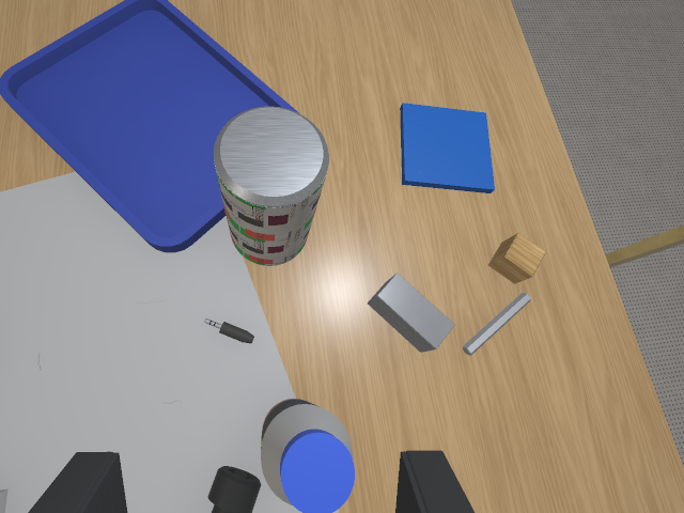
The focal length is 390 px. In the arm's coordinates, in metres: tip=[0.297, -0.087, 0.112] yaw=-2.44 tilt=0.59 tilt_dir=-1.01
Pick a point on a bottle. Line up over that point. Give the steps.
Bottle: at (307, 456)
Spot straight below the gripper: (263, 417)
Offset right in the picture ≈ 0.019 m
Offset up in the picture ≈ -0.004 m
Picture right, in the arm's axes = (cos(yaw), sin(yaw)) = (cos(-2.44), sin(-2.44)) = (-0.764, -0.645)
Picture up, in the arm's axes = (-sin(yaw), cos(yaw)) = (0.645, -0.764)
Move = offset right × picture right + offset up × picture up = 0.019 × (-0.764, -0.645) + (-0.004) × (0.645, -0.764) = (-0.017, -0.009) m
Goal = tip + move = (0.297, -0.087) + (-0.017, -0.009) = (0.280, -0.096) m
Distance to move = √((-0.017)² + (-0.009)²) = 0.019 m
Lined up before the move (within 0.02 m)? 0.019 < 0.02, so yes
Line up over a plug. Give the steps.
Plug: at (232, 331)
Spot straight below the gripper: (263, 417)
Offset right in the picture ≈ -0.025 m
Offset up in the picture ≈ 0.062 m
Picture right, in the arm's axes = (cos(yaw), sin(yaw)) = (cos(-2.44), sin(-2.44)) = (-0.764, -0.645)
Picture up, in the arm's axes = (-sin(yaw), cos(yaw)) = (0.645, -0.764)
Move = offset right × picture right + offset up × picture up = -0.025 × (-0.764, -0.645) + 0.062 × (0.645, -0.764) = (0.059, -0.031) m
Goal = tip + move = (0.297, -0.087) + (0.059, -0.031) = (0.356, -0.118) m
Distance to move = √(0.059² + (-0.031)²) = 0.067 m
Lined up before the move (within 0.02 m)? 0.067 ≥ 0.02, so no
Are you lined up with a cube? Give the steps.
Cube: at (517, 259)
Spot straight below the gripper: (263, 417)
Offset right in the picture ≈ 0.206 m
Offset up in the picture ≈ 0.121 m
Picture right, in the arm's axes = (cos(yaw), sin(yaw)) = (cos(-2.44), sin(-2.44)) = (-0.764, -0.645)
Picture up, in the arm's axes = (-sin(yaw), cos(yaw)) = (0.645, -0.764)
Move = offset right × picture right + offset up × picture up = 0.206 × (-0.764, -0.645) + 0.121 × (0.645, -0.764) = (-0.079, -0.225) m
Goal = tip + move = (0.297, -0.087) + (-0.079, -0.225) = (0.218, -0.312) m
Distance to move = √((-0.079)² + (-0.225)²) = 0.238 m
Lined up (within 0.02 m)? 0.238 ≥ 0.02, so no
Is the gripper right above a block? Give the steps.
Block: at (410, 314)
Spot straight below the gripper: (263, 417)
Offset right in the picture ≈ 0.109 m
Offset up in the picture ≈ 0.073 m
Picture right, in the arm's axes = (cos(yaw), sin(yaw)) = (cos(-2.44), sin(-2.44)) = (-0.764, -0.645)
Picture up, in the arm's axes = (-sin(yaw), cos(yaw)) = (0.645, -0.764)
Move = offset right × picture right + offset up × picture up = 0.109 × (-0.764, -0.645) + 0.073 × (0.645, -0.764) = (-0.036, -0.126) m
Goal = tip + move = (0.297, -0.087) + (-0.036, -0.126) = (0.261, -0.213) m
Distance to move = √((-0.036)² + (-0.126)²) = 0.131 m
Lined up (within 0.02 m)? 0.131 ≥ 0.02, so no
